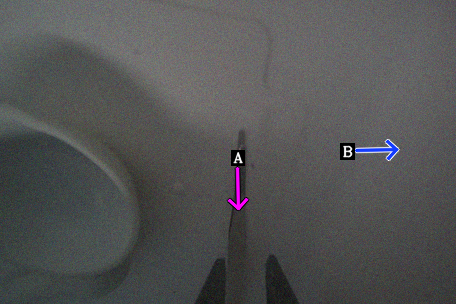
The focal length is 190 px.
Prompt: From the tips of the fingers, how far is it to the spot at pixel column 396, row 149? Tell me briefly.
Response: 9.0 centimeters from the fingertips.

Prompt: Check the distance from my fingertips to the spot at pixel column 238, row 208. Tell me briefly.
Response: It's 2.7 centimeters.

